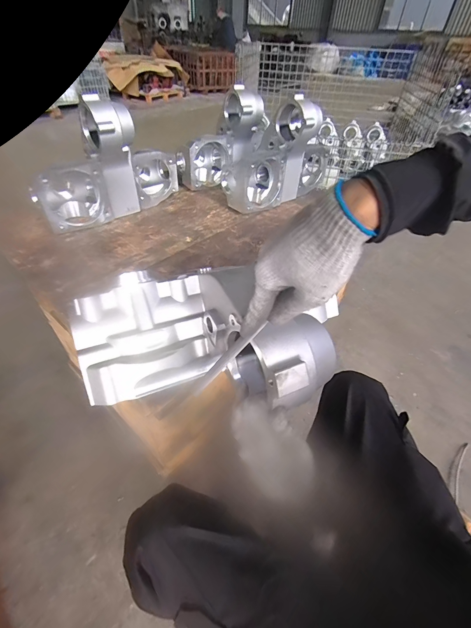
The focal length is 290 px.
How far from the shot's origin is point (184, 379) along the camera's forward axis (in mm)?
434

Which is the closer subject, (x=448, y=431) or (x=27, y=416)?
(x=27, y=416)

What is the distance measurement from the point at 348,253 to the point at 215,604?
0.47 meters

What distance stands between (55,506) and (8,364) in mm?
554

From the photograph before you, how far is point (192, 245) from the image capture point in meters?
0.90

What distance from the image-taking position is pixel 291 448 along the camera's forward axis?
32.6 cm

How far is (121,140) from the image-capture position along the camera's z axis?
861mm

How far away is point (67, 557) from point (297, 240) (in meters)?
0.93

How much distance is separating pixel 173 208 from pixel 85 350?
823mm

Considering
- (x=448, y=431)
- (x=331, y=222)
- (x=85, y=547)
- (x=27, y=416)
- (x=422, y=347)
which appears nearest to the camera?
(x=331, y=222)

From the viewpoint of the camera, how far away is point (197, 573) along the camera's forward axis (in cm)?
39.5

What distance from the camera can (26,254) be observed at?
840 mm

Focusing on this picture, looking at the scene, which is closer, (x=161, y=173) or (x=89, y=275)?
(x=89, y=275)

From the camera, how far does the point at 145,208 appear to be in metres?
1.08

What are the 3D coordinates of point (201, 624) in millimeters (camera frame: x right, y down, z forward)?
(-44, 396, 374)

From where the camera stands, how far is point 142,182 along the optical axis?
1.10 meters

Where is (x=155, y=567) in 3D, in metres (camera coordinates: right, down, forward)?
(-0.109, 0.342, 0.396)

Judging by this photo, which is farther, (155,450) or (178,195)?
(178,195)

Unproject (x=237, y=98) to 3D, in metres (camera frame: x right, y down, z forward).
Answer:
(0.009, -0.823, 1.121)

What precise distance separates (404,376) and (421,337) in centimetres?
21.0

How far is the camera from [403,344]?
125.3 cm

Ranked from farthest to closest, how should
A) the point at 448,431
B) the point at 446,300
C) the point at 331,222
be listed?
the point at 446,300 > the point at 448,431 > the point at 331,222

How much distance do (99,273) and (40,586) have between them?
2.470ft
